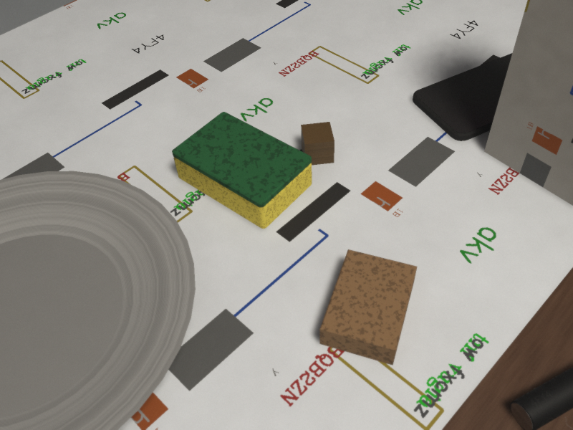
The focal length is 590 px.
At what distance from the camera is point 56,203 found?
0.45 metres

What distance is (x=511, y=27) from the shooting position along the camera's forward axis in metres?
0.59

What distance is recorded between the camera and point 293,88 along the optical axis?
545mm

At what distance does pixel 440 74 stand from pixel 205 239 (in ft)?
0.91

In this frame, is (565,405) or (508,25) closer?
(565,405)

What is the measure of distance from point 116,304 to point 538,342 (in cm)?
27.3

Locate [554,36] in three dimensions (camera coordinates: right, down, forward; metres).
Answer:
(0.172, -0.114, 0.376)

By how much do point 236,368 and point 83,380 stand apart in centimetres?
9.3

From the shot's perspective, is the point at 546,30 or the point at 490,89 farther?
the point at 490,89

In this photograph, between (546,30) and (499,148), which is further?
(499,148)

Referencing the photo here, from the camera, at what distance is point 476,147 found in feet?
1.58

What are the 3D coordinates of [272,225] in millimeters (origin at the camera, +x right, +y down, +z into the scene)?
(-10, 8, 438)

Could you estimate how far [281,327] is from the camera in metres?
0.38

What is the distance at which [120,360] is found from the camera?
360mm

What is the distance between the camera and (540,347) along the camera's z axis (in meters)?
0.36

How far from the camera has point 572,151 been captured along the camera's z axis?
1.348ft
